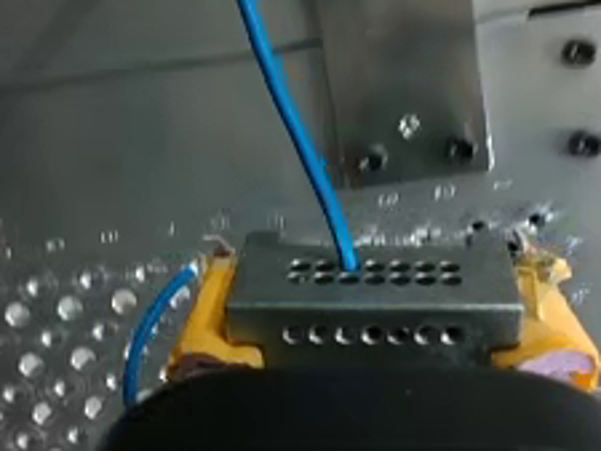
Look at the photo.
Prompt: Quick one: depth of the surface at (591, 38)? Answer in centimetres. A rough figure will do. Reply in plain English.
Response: From the viewpoint of this photo, the surface at (591, 38) is 28 centimetres away.

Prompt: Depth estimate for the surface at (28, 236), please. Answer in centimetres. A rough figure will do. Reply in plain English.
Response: The surface at (28, 236) is at a depth of 30 centimetres.

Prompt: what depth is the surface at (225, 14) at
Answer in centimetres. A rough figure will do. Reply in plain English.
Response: In camera coordinates, the surface at (225, 14) has a depth of 28 centimetres.

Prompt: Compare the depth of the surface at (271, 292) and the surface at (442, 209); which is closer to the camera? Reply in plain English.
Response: Between the surface at (271, 292) and the surface at (442, 209), the lens is nearest to the surface at (271, 292).

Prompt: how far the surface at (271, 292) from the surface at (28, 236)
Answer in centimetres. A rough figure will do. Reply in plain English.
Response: Between the surface at (271, 292) and the surface at (28, 236), the distance is 21 centimetres.

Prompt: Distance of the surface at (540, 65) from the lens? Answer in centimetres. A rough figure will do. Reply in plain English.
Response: In camera coordinates, the surface at (540, 65) has a depth of 28 centimetres.

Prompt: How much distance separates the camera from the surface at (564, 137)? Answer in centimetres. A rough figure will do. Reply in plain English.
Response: Seen from the camera, the surface at (564, 137) lies at a depth of 29 centimetres.

